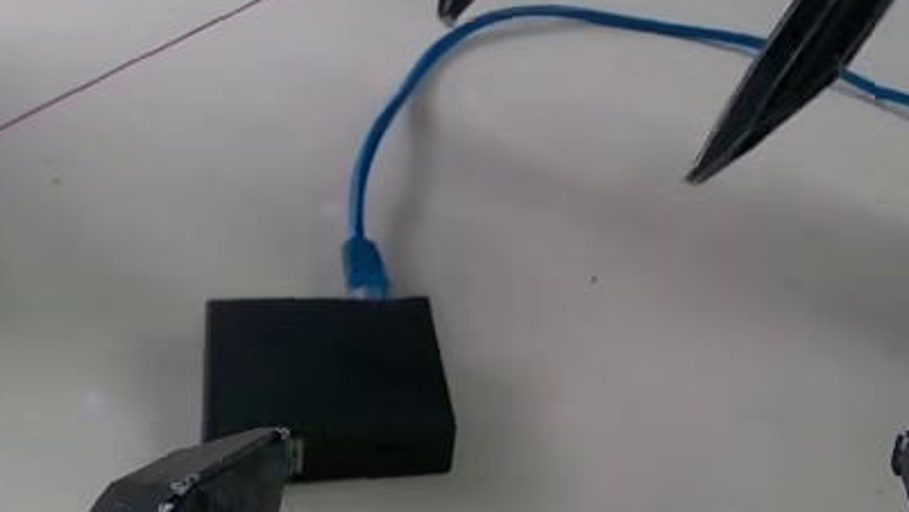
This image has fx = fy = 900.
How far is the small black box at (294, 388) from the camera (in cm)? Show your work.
Real size ≈ 5.4 cm
Opposite edges: (204, 390), (447, 387)
Size in pixels = √((447 - 204)² + (390 - 387)²) = 243 px
Depth = focal length × real size / size in pixels = 900 × 5.4 / 243 = 20.0 cm
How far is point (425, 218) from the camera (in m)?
0.28
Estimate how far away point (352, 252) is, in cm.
25.0
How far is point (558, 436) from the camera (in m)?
0.23
